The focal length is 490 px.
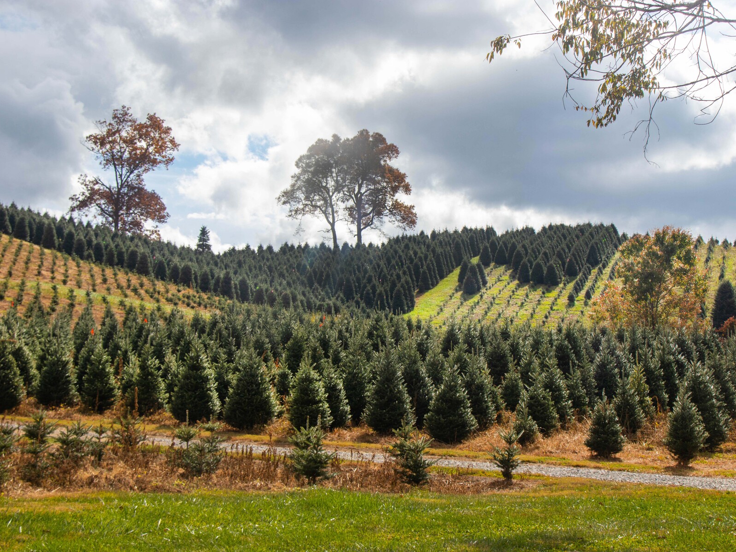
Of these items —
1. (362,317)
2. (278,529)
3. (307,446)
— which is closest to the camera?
(278,529)

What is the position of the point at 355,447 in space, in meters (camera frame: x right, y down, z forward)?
(-0.43, 6.15, 17.60)

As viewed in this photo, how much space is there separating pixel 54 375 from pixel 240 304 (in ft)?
89.9

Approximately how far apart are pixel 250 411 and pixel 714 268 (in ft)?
251

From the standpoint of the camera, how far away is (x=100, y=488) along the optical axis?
10.2 meters

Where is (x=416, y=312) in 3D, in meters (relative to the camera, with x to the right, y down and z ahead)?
(5.87, 4.33, 58.82)

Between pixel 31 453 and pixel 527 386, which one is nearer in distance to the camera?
pixel 31 453

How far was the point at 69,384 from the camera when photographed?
2266cm

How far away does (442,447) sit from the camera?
19.0m

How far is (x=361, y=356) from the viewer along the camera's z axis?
23.3 m

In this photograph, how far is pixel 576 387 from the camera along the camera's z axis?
77.7 feet

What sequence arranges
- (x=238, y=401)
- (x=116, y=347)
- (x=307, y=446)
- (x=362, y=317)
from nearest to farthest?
1. (x=307, y=446)
2. (x=238, y=401)
3. (x=116, y=347)
4. (x=362, y=317)

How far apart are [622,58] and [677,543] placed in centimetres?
825

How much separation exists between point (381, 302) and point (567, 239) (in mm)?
37333

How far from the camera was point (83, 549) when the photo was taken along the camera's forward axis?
6.32 m

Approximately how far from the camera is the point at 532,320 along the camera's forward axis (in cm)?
5111

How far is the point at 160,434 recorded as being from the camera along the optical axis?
61.7 ft

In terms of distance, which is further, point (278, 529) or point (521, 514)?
point (521, 514)

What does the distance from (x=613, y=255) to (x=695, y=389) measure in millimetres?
60334

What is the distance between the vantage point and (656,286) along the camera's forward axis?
42351mm

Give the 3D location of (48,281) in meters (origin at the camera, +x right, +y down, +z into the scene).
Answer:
(-27.10, 0.49, 41.85)

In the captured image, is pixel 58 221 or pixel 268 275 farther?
pixel 268 275

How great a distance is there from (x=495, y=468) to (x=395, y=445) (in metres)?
4.45
